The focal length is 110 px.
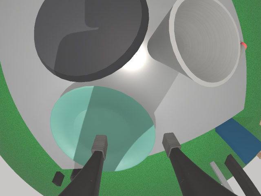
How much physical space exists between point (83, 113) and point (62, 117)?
0.133 ft

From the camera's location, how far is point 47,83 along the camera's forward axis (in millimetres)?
168

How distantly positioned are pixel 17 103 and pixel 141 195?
250.4 cm

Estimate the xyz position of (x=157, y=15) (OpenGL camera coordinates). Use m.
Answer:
(0.041, 0.127, -0.138)

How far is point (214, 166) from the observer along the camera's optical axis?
1304 millimetres

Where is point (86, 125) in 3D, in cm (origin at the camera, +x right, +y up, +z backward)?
(-8.2, -5.0, -19.5)

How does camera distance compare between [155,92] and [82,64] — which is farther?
[155,92]

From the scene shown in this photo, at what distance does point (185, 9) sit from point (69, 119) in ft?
0.747

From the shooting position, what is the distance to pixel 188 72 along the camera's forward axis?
0.058 m

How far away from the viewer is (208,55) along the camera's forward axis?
86 millimetres

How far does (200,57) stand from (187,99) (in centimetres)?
10.7

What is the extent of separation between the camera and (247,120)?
45.38 inches

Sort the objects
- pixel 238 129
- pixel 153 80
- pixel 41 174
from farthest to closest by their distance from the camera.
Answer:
pixel 41 174 → pixel 238 129 → pixel 153 80

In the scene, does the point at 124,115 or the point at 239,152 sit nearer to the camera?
the point at 124,115

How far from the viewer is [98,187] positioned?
4.7 centimetres

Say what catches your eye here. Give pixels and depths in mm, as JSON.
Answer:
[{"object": "plate", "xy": [103, 118], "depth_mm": 191}, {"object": "cup", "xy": [198, 41], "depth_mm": 99}, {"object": "can", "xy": [89, 36], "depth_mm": 43}]

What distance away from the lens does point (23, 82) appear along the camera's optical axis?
16.1 cm

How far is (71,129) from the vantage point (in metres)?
0.196
